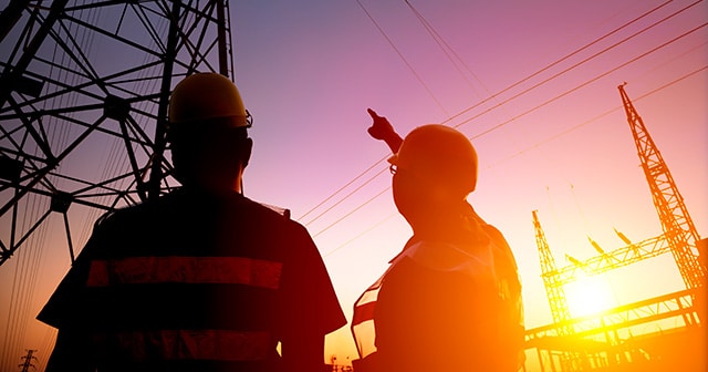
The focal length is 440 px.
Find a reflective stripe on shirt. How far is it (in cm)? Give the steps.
Position in the image: (184, 271)
Edges: (89, 271), (279, 271)
Size in the image = 279 - 89 = 190 px
True size ≈ 46.3 cm
Depth = focal length × true size / size in the image = 440 × 46.3 / 190 = 107.2 cm
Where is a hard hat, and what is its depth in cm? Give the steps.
Position in the image: (438, 156)
Edges: (402, 143), (476, 171)
Size in the image = √((476 - 402)² + (171 - 143)²) = 79 px
True size ≈ 25.3 cm
Depth = focal length × true size / size in the image = 440 × 25.3 / 79 = 140.9 cm
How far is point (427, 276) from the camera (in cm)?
119.9
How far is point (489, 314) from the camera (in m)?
1.227
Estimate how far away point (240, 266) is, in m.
1.102
